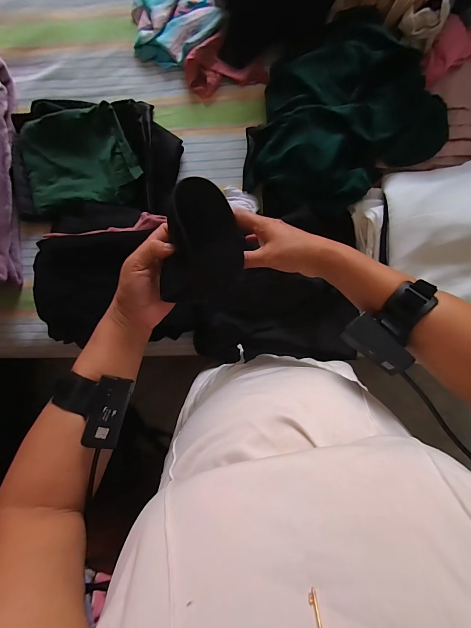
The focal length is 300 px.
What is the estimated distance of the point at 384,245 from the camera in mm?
604

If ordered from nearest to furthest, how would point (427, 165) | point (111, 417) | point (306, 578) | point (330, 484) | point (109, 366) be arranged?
point (306, 578)
point (330, 484)
point (111, 417)
point (109, 366)
point (427, 165)

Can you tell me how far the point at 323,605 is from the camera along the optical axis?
0.553ft

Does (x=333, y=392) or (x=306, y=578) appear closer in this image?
(x=306, y=578)

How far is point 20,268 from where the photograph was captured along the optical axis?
0.725m

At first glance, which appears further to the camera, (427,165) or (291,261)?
(427,165)

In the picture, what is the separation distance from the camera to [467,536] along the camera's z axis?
174 millimetres

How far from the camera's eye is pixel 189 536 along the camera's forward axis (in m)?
0.206

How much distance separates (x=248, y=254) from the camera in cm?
36.5

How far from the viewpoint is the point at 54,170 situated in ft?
2.185

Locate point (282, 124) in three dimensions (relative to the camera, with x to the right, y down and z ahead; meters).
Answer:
(0.092, -0.370, 0.586)

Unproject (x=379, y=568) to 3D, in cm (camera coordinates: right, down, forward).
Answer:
(8.3, 14.8, 17.5)

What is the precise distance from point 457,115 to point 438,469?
0.683 meters

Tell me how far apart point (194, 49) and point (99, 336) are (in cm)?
66.2

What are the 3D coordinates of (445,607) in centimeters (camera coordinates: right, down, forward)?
(10.6, 14.9, 15.2)

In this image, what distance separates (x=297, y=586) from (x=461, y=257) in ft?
1.970

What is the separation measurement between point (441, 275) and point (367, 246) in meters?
0.145

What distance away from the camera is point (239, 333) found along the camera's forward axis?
62.9 cm

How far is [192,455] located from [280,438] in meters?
0.093

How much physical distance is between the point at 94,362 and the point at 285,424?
21.2 cm

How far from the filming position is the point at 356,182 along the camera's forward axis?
578 mm

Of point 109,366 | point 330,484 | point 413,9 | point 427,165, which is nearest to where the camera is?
point 330,484

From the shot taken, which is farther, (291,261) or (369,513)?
(291,261)
